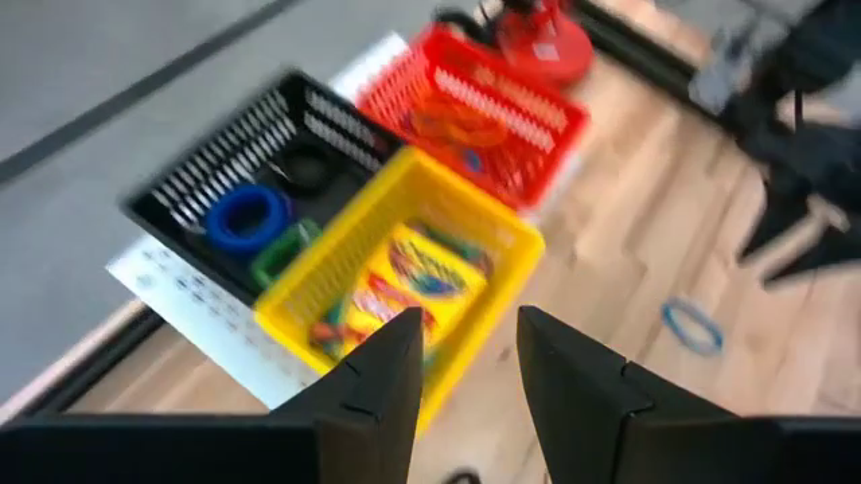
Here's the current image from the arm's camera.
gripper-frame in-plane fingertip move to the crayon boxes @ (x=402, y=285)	Left 3.1 centimeters; down 6.4 centimeters
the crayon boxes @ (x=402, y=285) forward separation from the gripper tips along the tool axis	15.9 centimeters
